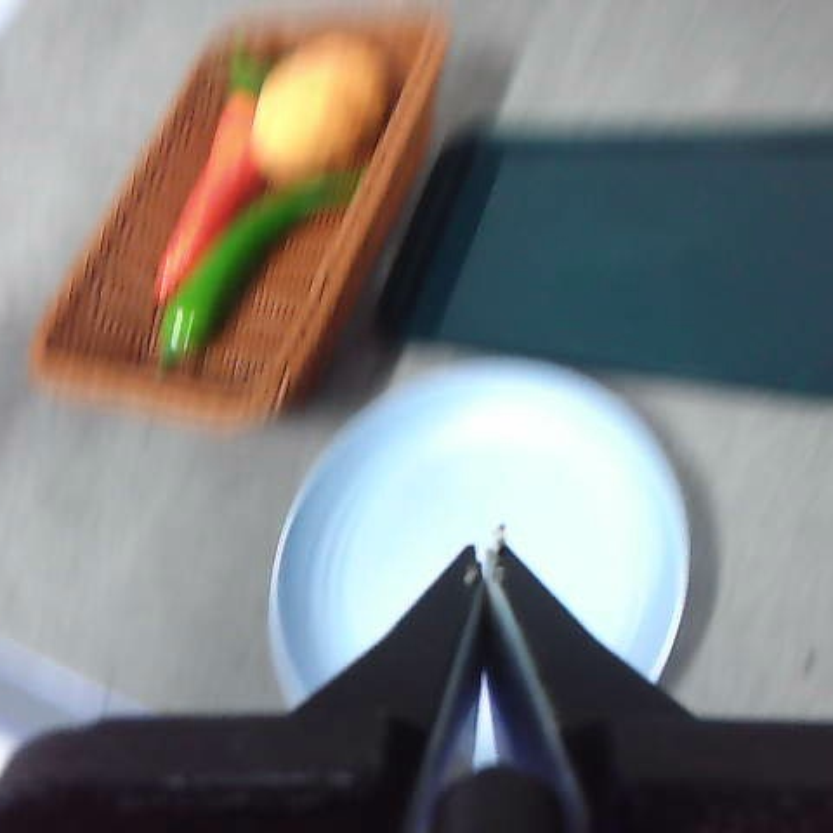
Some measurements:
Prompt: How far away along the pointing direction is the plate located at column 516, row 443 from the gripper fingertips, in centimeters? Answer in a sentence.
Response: The axial distance from the jaws to the plate located at column 516, row 443 is 24.9 cm.

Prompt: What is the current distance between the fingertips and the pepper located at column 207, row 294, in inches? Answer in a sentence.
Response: Distance from the claw tips to the pepper located at column 207, row 294 is estimated at 15.5 in.

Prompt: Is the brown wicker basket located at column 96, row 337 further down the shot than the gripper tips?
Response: No.

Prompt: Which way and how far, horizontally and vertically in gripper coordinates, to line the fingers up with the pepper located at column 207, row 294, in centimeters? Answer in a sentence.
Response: The in-plane displacement from the gripper axis to the pepper located at column 207, row 294 amounts to 16.8 cm to the left and 3.2 cm down.

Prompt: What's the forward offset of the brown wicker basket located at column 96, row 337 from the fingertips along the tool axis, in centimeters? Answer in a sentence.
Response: Looking down the gripper's axis, the fingertips are behind the brown wicker basket located at column 96, row 337 by 36.0 cm.

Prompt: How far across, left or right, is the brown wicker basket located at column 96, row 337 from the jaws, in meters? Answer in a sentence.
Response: The side-to-side move that centers the gripper on the brown wicker basket located at column 96, row 337 is 0.242 m to the left.

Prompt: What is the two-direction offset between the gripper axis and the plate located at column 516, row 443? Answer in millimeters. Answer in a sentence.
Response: In gripper coordinates, pointing the fingers straight at the plate located at column 516, row 443 calls for a shift of 16 mm to the right and 85 mm down.

